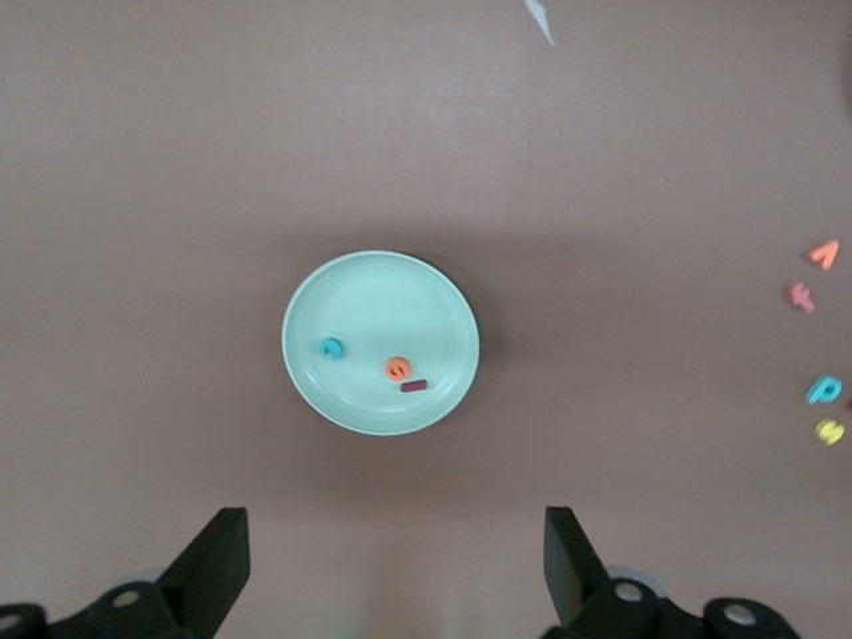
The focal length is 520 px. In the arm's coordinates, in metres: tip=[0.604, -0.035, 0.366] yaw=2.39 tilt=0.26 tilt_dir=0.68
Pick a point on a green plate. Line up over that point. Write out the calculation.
Green plate: pixel (378, 288)
Spot straight below the gripper: (431, 265)
Error right in the image ≈ -0.054 m
Error up in the image ≈ -0.026 m
Image right, in the arm's axes = (cos(yaw), sin(yaw)) = (cos(2.39), sin(2.39)) = (-0.731, 0.683)
Image up, in the arm's axes = (-sin(yaw), cos(yaw)) = (-0.683, -0.731)
Move = error right × image right + error up × image up = -0.054 × (-0.731, 0.683) + (-0.026) × (-0.683, -0.731) = (0.057, -0.018) m
Goal = tip + move = (0.604, -0.035) + (0.057, -0.018) = (0.661, -0.053) m
Distance to move = √(0.057² + (-0.018)²) = 0.060 m
Already lined up (within 0.02 m)? 0.060 ≥ 0.02, so no
